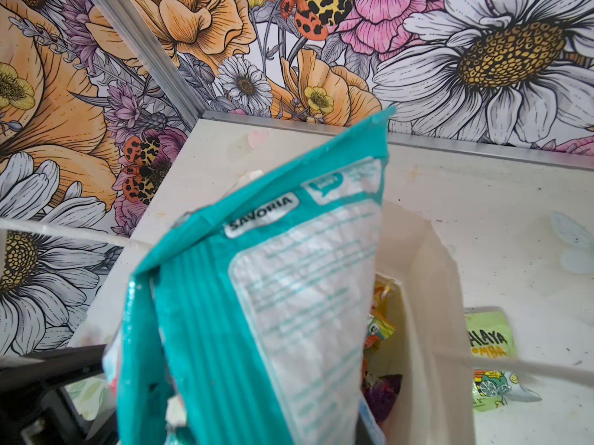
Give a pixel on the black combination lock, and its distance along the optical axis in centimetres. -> Not in view
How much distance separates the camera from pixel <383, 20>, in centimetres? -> 34.6
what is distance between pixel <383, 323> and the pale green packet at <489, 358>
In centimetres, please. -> 16.0
